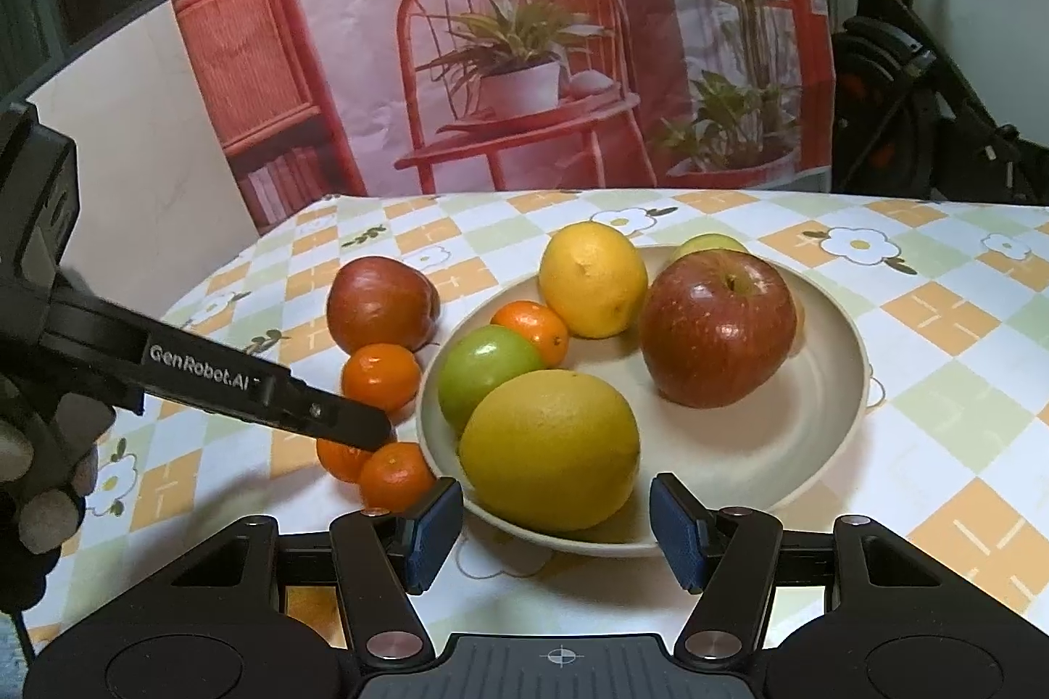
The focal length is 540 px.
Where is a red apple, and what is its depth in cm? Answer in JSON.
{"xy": [717, 328], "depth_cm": 18.7}
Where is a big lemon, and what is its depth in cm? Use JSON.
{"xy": [550, 448], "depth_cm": 16.2}
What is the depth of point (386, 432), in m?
0.219
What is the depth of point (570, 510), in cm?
16.5
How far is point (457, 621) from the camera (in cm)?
17.5
